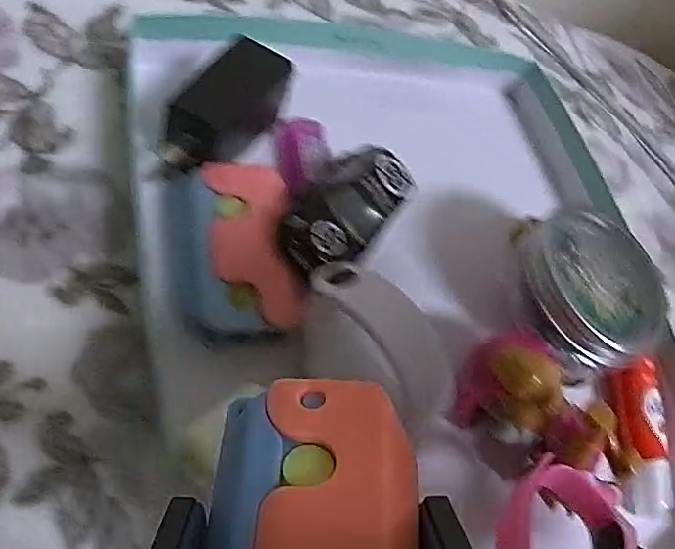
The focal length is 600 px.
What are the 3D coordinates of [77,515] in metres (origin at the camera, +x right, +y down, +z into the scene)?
(-0.081, 0.074, 0.165)

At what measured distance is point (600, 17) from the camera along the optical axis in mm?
476

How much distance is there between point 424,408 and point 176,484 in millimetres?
83

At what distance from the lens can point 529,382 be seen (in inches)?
7.66

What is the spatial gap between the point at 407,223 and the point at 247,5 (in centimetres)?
16.5

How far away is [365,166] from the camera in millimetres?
223

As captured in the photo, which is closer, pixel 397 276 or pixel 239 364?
pixel 239 364

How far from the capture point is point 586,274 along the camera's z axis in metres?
0.224

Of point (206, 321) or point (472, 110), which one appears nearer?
point (206, 321)

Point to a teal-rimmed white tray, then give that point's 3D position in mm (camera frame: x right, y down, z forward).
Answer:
[552,99], at (123, -103, 322)

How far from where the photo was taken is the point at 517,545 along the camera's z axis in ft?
0.520

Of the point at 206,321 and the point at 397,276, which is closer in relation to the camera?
the point at 206,321

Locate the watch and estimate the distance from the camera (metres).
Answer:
(568,534), 0.214 metres

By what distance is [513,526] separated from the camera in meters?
0.162

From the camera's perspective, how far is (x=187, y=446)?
160 mm

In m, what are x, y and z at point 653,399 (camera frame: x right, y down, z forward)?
(0.143, 0.052, 0.239)

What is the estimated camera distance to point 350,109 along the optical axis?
11.60 inches

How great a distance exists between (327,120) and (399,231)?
68mm

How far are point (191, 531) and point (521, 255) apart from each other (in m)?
0.173
